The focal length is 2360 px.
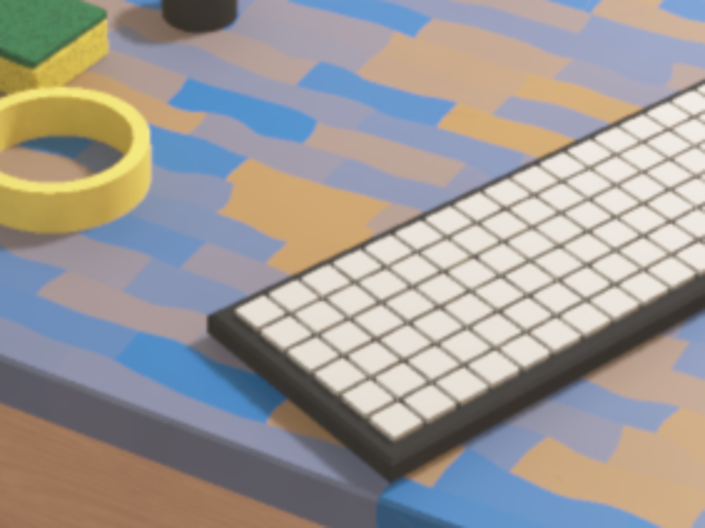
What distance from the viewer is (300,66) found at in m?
1.28

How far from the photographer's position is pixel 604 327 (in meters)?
1.08

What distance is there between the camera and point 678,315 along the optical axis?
1.10 m

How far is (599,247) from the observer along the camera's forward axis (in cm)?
112.5

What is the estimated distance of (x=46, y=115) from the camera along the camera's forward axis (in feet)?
3.97

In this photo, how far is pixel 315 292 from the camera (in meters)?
1.10

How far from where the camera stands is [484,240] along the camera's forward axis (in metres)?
1.13

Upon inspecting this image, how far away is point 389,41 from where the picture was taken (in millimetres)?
1299
